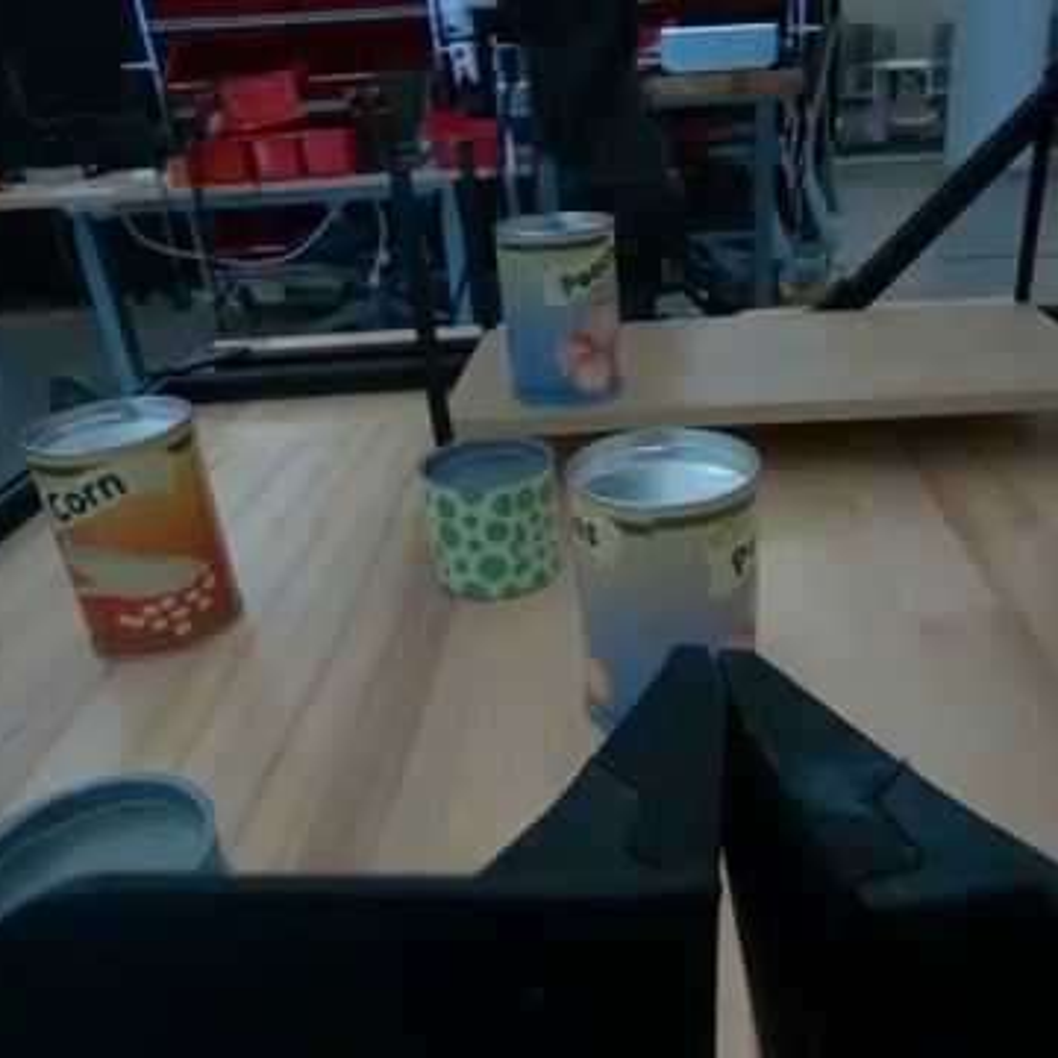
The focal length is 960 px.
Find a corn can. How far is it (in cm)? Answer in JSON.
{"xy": [130, 527], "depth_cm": 40.1}
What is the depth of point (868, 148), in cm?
505.6
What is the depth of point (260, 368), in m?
0.777
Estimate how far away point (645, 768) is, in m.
0.074
